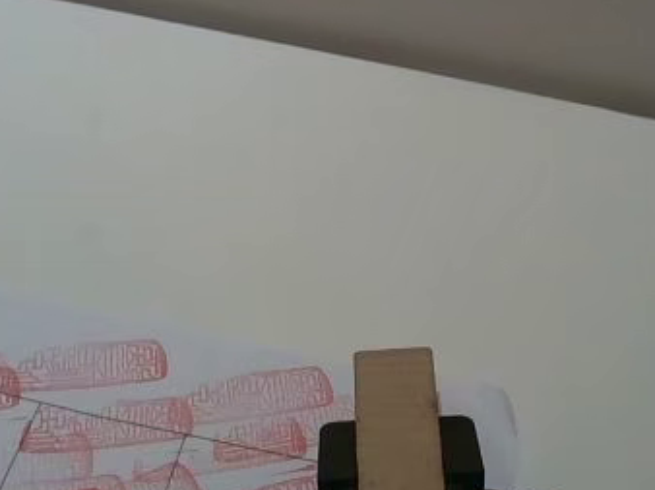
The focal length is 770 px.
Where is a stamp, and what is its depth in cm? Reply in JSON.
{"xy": [80, 367], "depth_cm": 18.1}
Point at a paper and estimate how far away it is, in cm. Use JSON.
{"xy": [12, 485], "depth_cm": 16.8}
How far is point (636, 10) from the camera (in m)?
0.228
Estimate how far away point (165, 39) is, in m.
0.232
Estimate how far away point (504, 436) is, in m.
0.172
